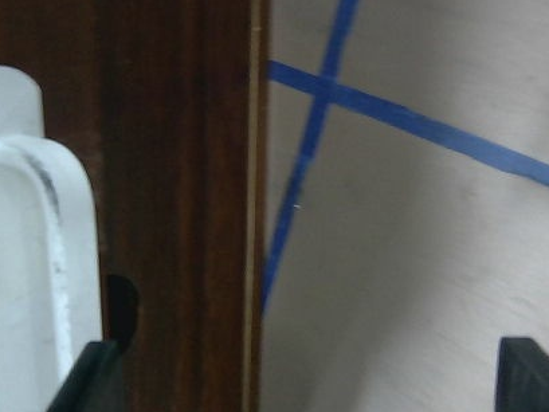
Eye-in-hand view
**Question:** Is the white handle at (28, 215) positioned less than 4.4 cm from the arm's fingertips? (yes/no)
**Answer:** No.

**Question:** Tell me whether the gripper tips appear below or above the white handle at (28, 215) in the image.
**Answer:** Below.

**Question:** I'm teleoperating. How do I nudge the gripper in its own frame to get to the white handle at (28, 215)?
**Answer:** Left: 8.7 cm / up: 2.4 cm / forward: 4.7 cm.

